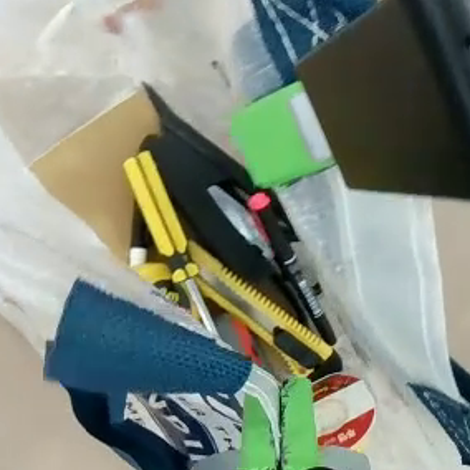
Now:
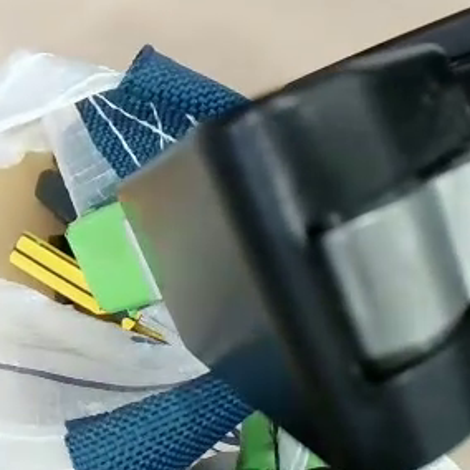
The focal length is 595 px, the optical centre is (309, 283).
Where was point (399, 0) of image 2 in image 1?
out of view
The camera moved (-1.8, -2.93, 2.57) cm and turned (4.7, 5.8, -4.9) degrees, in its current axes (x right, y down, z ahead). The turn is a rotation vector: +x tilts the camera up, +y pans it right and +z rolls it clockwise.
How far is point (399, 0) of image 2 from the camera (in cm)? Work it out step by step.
In image 1: out of view, so can't triangulate
Depth by eye ≈ 46.0 cm
